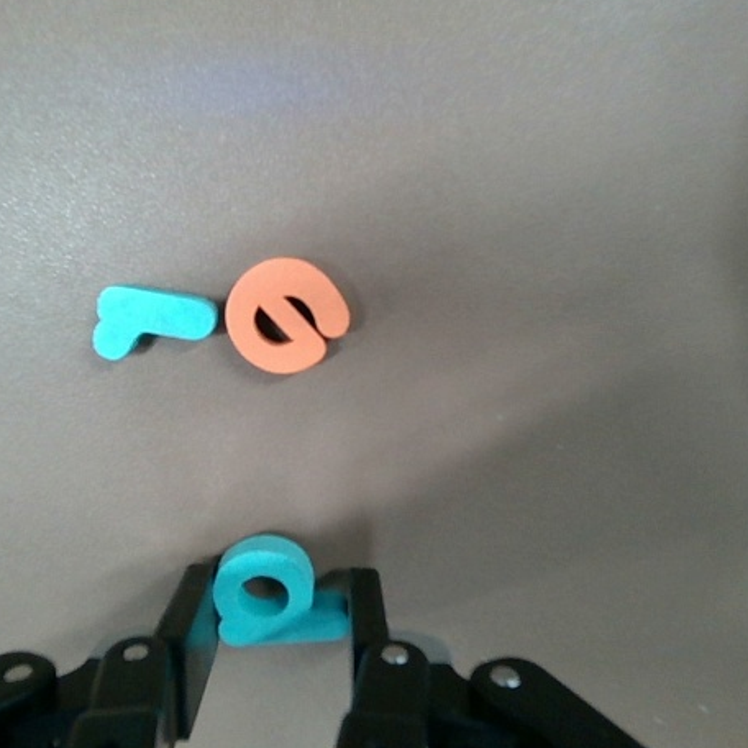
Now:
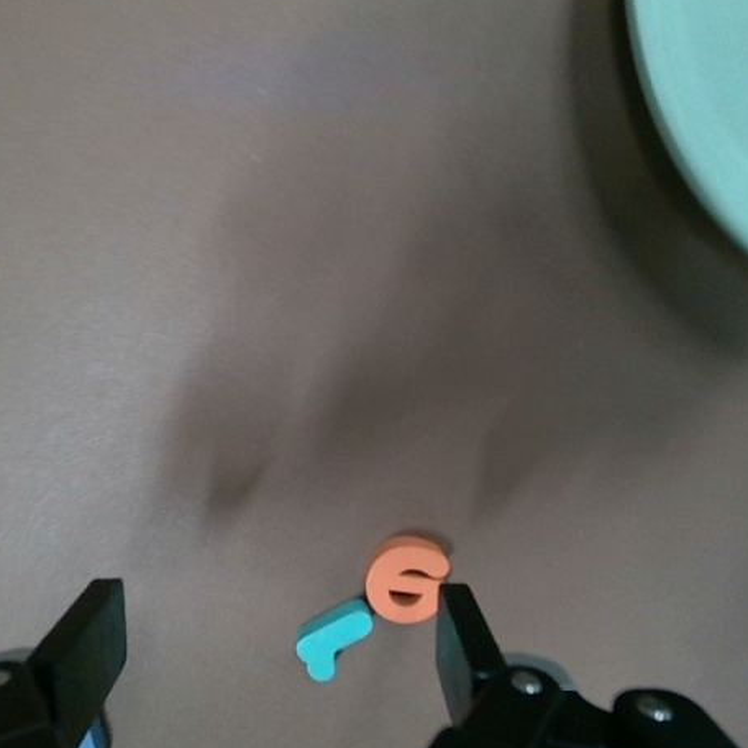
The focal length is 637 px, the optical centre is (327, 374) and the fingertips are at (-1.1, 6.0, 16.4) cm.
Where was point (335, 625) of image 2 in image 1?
[164, 299]
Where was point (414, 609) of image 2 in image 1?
[274, 351]
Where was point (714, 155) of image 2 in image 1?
out of view
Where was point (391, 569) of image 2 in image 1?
[274, 283]
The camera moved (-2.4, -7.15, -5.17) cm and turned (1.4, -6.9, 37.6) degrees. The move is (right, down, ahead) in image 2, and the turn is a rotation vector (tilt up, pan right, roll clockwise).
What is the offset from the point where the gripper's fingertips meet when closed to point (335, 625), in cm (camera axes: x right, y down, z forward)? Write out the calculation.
Match in image 1: (164, 299)
Lens distortion: small
Without the rotation = (164, 299) rotated by (-1.4, 6.9, -37.6) degrees = (232, 403)
Parallax in y = 403 - 625 = -222 px
Pixels from centre = 403 - 374 = 29 px
Depth = (focal length * move down - pixels from centre * move ahead) / parallax = (637 * (-7.15) - 29 * (-5.17)) / (-222) = (-4554.55 - (-149.93)) / (-222) = -4404.62 / (-222) = 19.8 cm
Right of the camera = (x - centre x) * depth / focal length = (335 - 327) * 19.8 / 637 = 0.2 cm
Down from the camera = (y - centre y) * depth / focal length = (625 - 374) * 19.8 / 637 = 7.8 cm
From the fingertips = (right, down, depth) - fingertips = (0.2, 7.8, 19.8) - (-1.1, 6.0, 16.4) = (1.3, 1.8, 3.4) cm
Is that point where the fingertips would close? no
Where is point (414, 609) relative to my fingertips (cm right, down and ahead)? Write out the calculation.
Match in image 1: (274, 351)
Lens distortion: small
Without the rotation = (274, 351) rotated by (-1.4, 6.9, -37.6) degrees = (347, 378)
Parallax in y = 378 - 609 = -231 px
Pixels from centre = 378 - 374 = 4 px
Depth = (focal length * move down - pixels from centre * move ahead) / parallax = (637 * (-7.15) - 4 * (-5.17)) / (-231) = (-4554.55 - (-20.68)) / (-231) = -4533.87 / (-231) = 19.6 cm
Right of the camera = (x - centre x) * depth / focal length = (414 - 327) * 19.6 / 637 = 2.7 cm
Down from the camera = (y - centre y) * depth / focal length = (609 - 374) * 19.6 / 637 = 7.2 cm
From the fingertips = (right, down, depth) - fingertips = (2.7, 7.2, 19.6) - (-1.1, 6.0, 16.4) = (3.8, 1.2, 3.2) cm
Is that point where the fingertips would close? no
